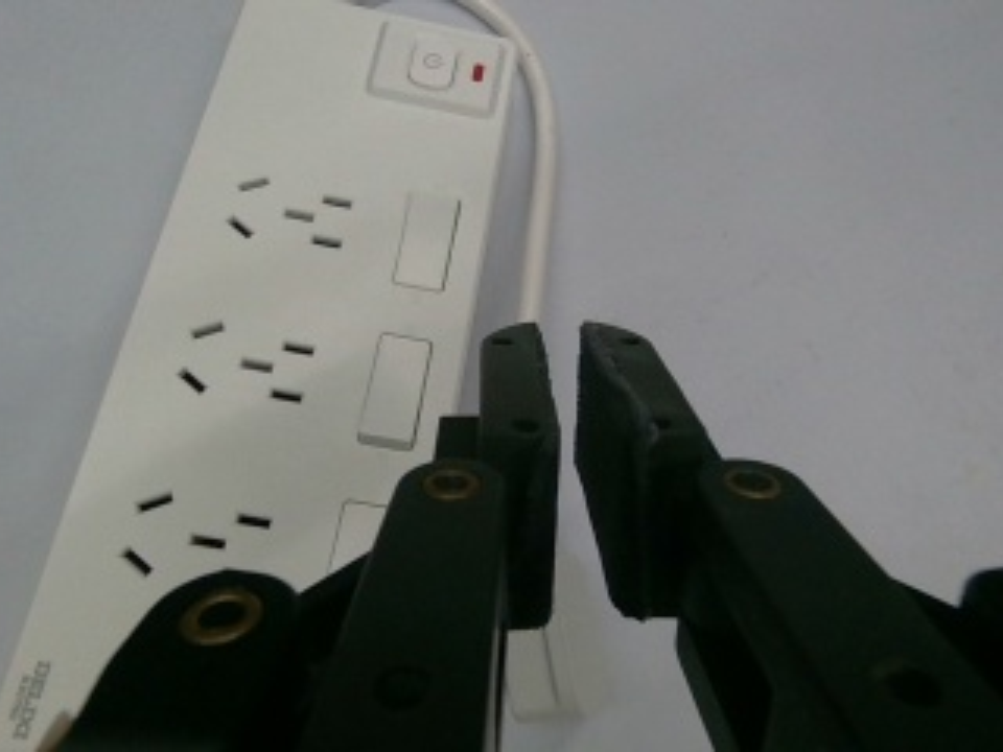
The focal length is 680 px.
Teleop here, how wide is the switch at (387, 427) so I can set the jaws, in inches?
0.5 in
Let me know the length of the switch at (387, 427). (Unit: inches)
1.1 in
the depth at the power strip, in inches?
6.7 in
